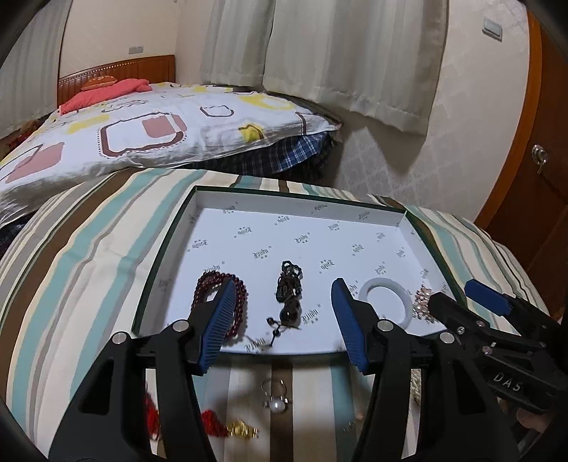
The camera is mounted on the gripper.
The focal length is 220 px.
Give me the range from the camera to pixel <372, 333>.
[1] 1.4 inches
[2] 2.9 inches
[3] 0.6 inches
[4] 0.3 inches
[2]
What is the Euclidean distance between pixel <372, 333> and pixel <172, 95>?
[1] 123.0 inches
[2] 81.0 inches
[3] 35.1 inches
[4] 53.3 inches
[4]
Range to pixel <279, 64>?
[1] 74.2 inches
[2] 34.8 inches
[2]
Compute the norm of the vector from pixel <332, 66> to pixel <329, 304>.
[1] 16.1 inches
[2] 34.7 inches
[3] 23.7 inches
[2]
